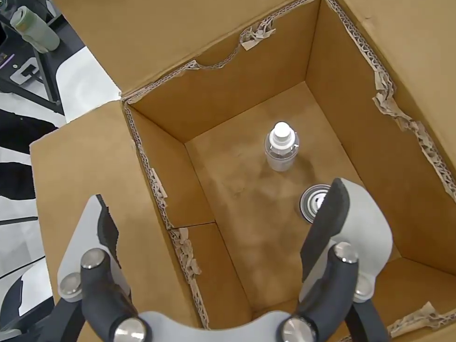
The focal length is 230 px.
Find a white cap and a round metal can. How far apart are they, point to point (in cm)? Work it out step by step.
White cap: pixel (282, 134), depth ≈ 23.5 cm
Round metal can: pixel (310, 205), depth ≈ 24.2 cm
Difference across the image ≈ 8.1 cm
Depth difference = 24.2 − 23.5 = 0.7 cm
Straight-line distance = √(difference across the image² + depth difference²) = √(8.1² + 0.7²) = 8.1 cm
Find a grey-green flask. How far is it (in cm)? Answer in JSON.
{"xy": [33, 30], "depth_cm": 74.8}
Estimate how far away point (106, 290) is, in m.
0.071
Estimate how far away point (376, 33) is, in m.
0.184
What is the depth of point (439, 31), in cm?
16.4
